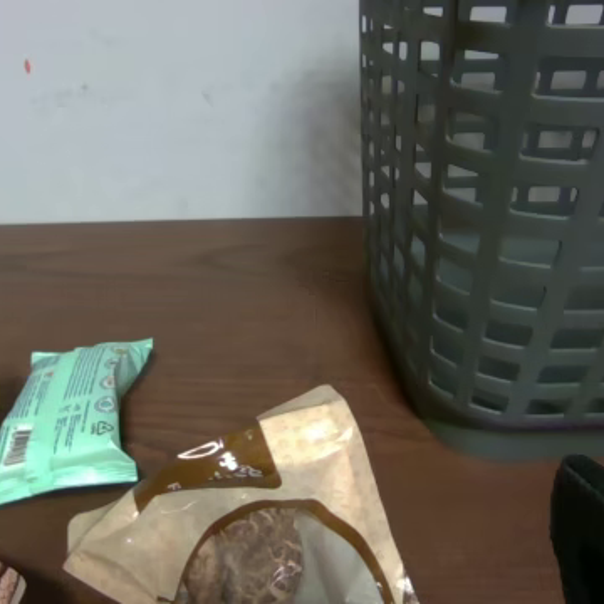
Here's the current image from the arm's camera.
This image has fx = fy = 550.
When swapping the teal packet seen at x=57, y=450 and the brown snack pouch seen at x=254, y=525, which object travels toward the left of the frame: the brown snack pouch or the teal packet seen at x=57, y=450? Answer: The brown snack pouch.
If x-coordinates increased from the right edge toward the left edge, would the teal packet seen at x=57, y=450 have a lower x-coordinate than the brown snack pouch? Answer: No.
